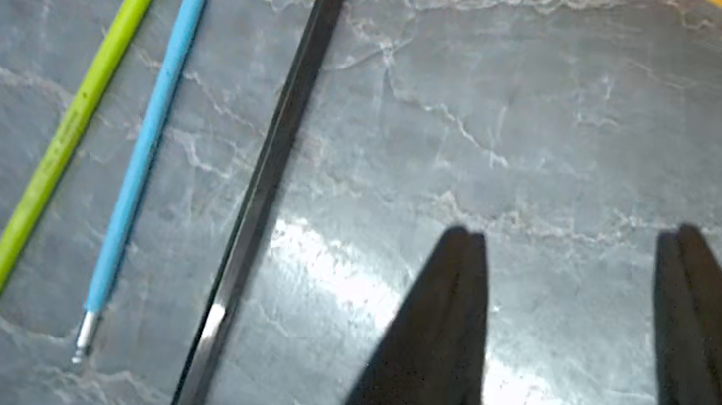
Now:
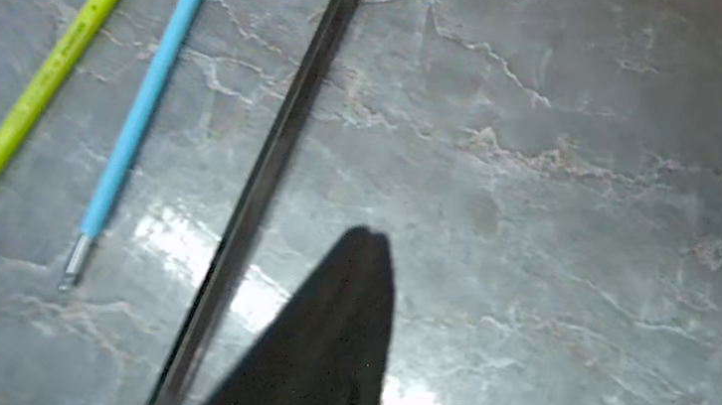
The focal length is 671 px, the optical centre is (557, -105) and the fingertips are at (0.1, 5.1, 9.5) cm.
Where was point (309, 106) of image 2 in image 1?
[278, 178]
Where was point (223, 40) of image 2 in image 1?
[200, 116]
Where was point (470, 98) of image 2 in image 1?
[429, 162]
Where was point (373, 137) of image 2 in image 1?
[339, 206]
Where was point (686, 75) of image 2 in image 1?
[646, 126]
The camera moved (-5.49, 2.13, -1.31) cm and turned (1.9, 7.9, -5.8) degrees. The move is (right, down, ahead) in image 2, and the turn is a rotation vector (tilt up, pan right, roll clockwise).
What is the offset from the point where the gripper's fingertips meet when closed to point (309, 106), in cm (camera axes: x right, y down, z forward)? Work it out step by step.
Match in image 1: (278, 178)
Lens distortion: small
Without the rotation = (278, 178) rotated by (-1.9, -7.9, 5.8) degrees = (125, 190)
Parallax in x = 125 - 309 = -184 px
Pixels from centre = 125 - 557 = -432 px
Depth = (focal length * move right - pixels from centre * move ahead) / parallax = (671 * (-5.49) - (-432) * (-1.31)) / (-184) = (-3683.79 - 565.92) / (-184) = -4249.71 / (-184) = 23.1 cm
Right of the camera ~ -8.6 cm
Down from the camera ~ 6.8 cm
Offset = (right, down, depth) - fingertips = (-8.6, 6.8, 23.1) - (0.1, 5.1, 9.5) = (-8.7, 1.7, 13.6) cm
Would closing now pinch that exact spot? no
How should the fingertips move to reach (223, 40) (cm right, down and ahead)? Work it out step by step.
Match in image 1: (200, 116)
Lens distortion: small
Without the rotation = (200, 116) rotated by (-1.9, -7.9, 5.8) degrees = (41, 117)
Parallax in x = 41 - 223 = -182 px
Pixels from centre = 41 - 557 = -516 px
Depth = (focal length * move right - pixels from centre * move ahead) / parallax = (671 * (-5.49) - (-516) * (-1.31)) / (-182) = (-3683.79 - 675.96) / (-182) = -4359.75 / (-182) = 24.0 cm
Right of the camera ~ -12.0 cm
Down from the camera ~ 4.8 cm
Offset = (right, down, depth) - fingertips = (-12.0, 4.8, 24.0) - (0.1, 5.1, 9.5) = (-12.1, -0.3, 14.5) cm
Would closing now pinch that exact spot? no
